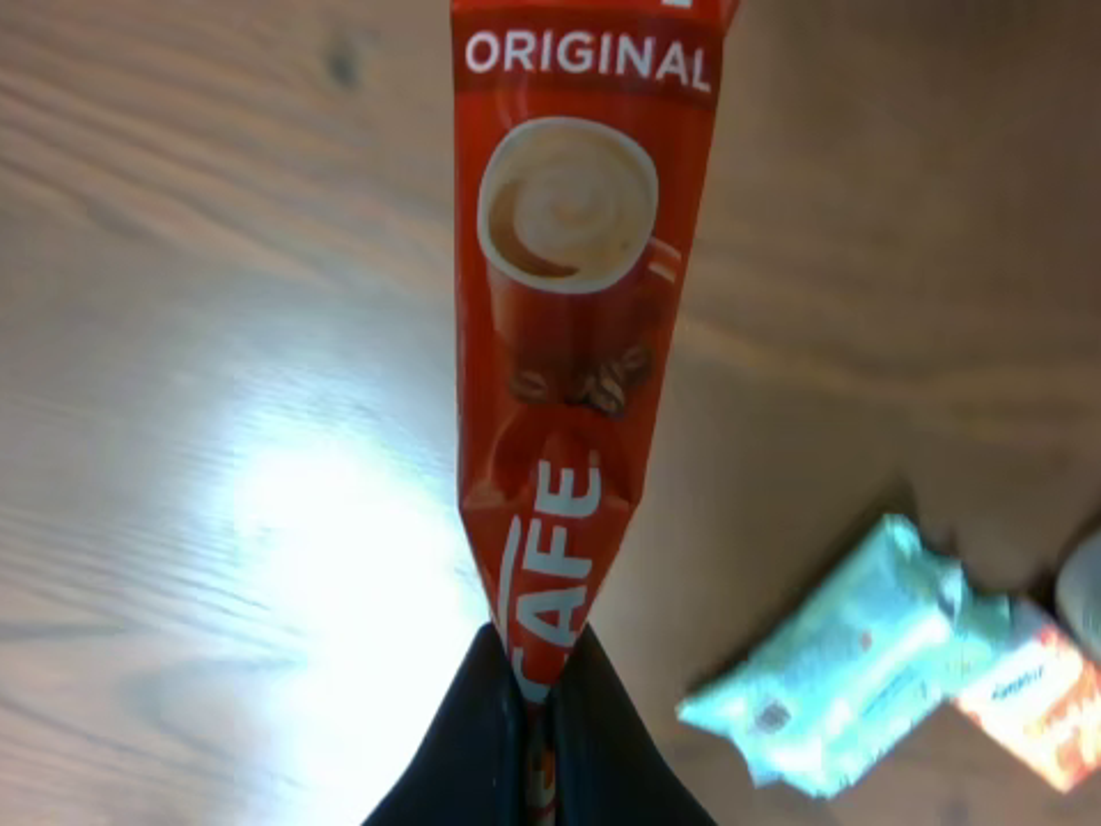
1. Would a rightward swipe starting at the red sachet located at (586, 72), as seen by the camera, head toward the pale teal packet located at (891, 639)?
Yes
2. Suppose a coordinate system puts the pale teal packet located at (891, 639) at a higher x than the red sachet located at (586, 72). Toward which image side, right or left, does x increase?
Right
